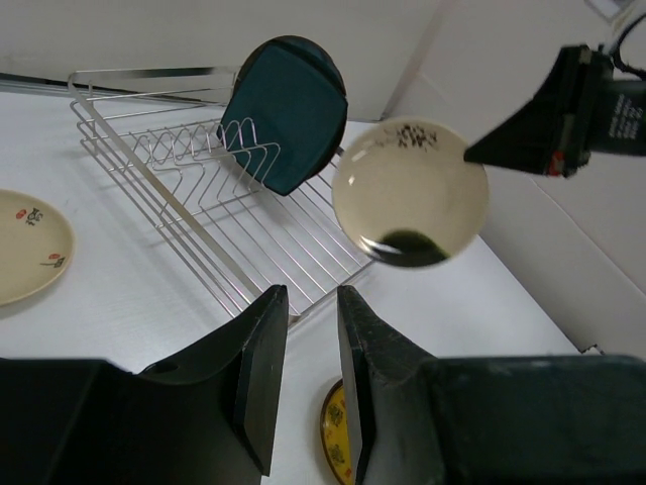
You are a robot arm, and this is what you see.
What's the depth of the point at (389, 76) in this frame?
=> Around 38.4 inches
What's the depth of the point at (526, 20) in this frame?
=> Around 30.3 inches
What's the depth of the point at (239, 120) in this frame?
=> Around 24.2 inches
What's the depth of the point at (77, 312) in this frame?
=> Around 15.5 inches
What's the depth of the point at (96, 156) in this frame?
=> Around 21.0 inches
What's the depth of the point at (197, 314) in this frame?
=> Around 17.9 inches
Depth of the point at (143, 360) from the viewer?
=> Around 15.5 inches
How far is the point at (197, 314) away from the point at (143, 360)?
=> Around 3.1 inches
